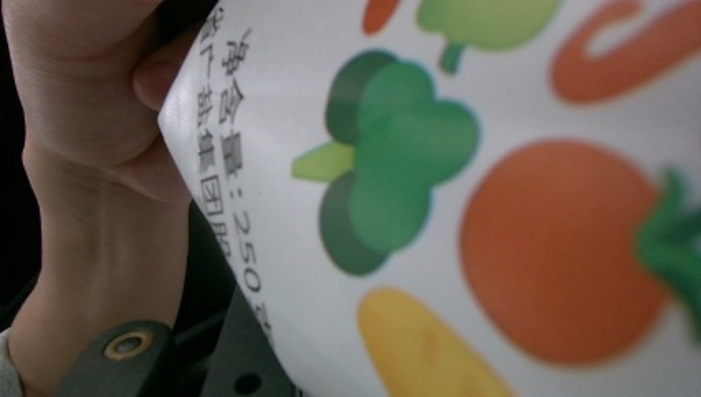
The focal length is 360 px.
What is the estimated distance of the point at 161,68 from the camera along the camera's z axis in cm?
8.7
